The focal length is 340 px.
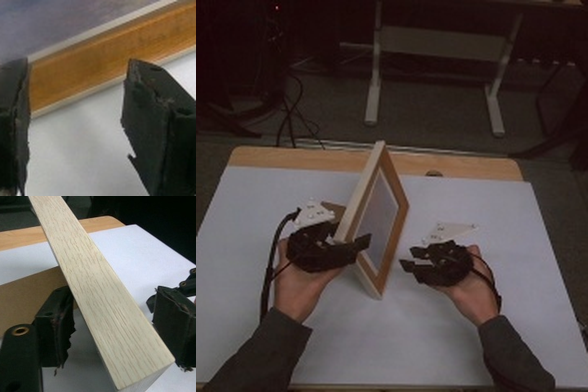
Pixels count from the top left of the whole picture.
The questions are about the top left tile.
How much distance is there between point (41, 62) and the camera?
0.570 ft

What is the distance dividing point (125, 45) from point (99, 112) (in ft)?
0.13

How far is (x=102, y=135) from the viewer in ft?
0.63

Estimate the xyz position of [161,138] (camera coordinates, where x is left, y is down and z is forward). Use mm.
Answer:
(-14, 9, 81)

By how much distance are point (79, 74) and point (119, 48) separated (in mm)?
27

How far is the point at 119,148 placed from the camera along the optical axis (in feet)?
0.62

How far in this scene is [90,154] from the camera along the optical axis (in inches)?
7.30

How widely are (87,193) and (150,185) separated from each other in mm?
95

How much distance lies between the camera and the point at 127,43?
19.2cm

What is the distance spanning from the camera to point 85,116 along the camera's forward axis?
19.5cm

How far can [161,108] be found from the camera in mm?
82

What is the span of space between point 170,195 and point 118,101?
12.0 centimetres

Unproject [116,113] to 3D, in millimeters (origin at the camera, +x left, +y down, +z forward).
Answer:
(-10, 9, 198)

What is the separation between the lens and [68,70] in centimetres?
18.4

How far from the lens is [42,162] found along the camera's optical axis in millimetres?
181

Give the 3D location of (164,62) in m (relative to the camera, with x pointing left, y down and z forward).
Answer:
(-0.039, -0.022, 0.210)

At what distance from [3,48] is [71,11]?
0.126 feet

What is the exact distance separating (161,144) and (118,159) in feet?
0.35
